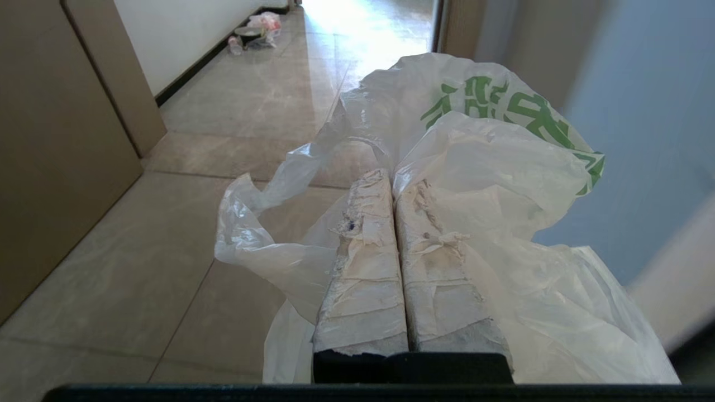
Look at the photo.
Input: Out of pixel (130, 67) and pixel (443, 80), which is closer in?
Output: pixel (443, 80)
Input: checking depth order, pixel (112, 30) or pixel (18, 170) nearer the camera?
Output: pixel (18, 170)
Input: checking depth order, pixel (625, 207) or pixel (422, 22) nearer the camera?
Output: pixel (625, 207)
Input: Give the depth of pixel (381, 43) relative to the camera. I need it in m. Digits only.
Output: 2.176
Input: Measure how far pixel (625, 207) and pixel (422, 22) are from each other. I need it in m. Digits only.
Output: 2.449
